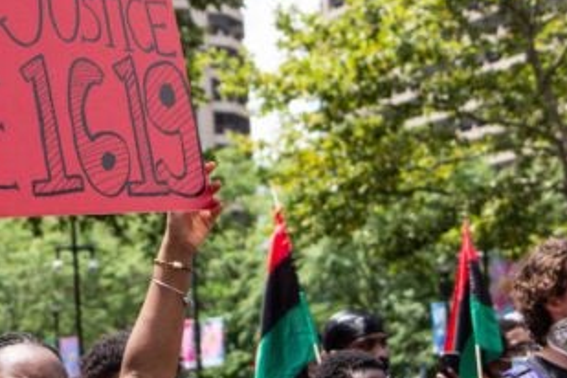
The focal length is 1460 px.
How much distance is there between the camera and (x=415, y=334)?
47769mm

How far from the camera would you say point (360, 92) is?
23242 mm

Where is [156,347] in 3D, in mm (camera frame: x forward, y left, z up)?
(3637, 316, -397)

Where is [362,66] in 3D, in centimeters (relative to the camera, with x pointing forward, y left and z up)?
(2317, -122, 190)

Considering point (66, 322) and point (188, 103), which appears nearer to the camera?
point (188, 103)

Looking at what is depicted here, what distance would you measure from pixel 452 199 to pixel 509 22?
118 inches

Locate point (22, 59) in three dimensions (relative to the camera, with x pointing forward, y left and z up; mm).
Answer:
(3807, 683, 341)

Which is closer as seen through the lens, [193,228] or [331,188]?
[193,228]

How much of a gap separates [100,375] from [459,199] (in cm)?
1995

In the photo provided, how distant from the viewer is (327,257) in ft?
145

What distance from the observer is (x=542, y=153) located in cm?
2514

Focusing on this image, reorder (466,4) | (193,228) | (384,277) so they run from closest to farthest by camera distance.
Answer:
1. (193,228)
2. (466,4)
3. (384,277)

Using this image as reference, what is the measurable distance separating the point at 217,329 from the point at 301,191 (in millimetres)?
9511

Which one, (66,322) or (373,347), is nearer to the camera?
(373,347)

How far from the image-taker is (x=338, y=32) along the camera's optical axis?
78.8 ft

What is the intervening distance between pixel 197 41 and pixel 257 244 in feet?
97.9

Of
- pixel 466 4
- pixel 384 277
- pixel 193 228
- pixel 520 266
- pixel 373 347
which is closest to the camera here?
pixel 193 228

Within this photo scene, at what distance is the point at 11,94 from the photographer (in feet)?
12.3

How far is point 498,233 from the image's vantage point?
2423cm

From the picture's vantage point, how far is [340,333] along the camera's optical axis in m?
7.18

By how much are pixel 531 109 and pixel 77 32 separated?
20.7 m

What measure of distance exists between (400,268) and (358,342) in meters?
18.6

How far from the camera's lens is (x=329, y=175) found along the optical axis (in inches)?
952
